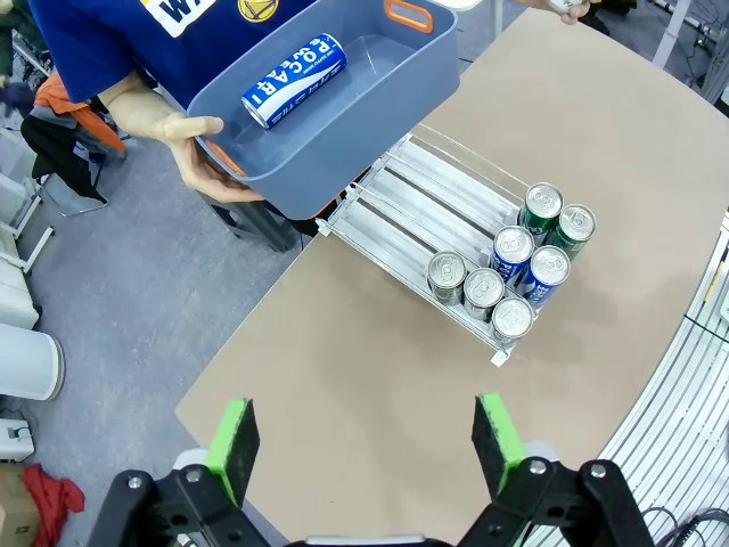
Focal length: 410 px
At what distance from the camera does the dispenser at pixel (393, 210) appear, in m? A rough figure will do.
0.69 meters

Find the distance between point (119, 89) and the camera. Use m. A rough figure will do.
0.49 meters

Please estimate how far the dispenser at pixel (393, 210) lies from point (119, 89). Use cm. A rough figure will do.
49 centimeters

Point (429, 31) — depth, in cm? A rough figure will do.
41 centimeters

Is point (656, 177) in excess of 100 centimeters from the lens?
Nope

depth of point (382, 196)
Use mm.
699 millimeters

